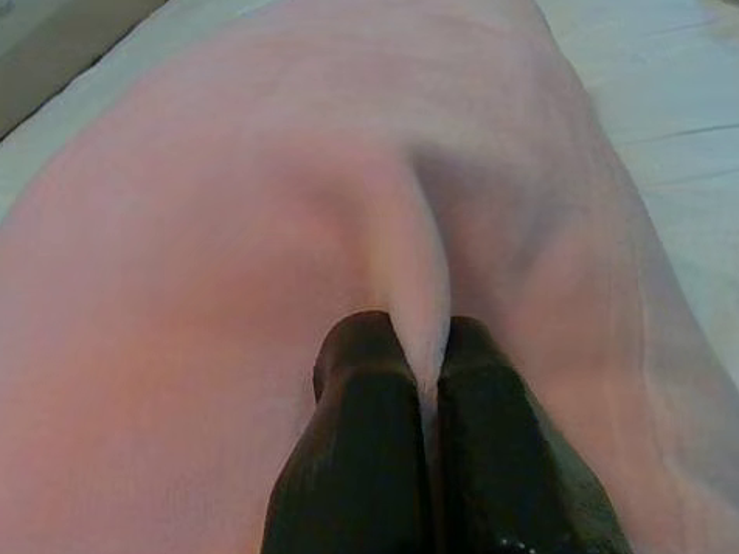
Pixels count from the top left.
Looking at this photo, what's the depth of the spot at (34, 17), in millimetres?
Its depth is about 911 millimetres.
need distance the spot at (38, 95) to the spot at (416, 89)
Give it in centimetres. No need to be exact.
Approximately 89 centimetres.
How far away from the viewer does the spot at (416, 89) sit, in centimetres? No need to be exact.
Looks like 15 centimetres.
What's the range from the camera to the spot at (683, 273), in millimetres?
About 244 millimetres.
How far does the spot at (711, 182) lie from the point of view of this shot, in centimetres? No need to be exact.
The camera is 28 centimetres from the spot at (711, 182).
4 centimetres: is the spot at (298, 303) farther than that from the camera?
yes
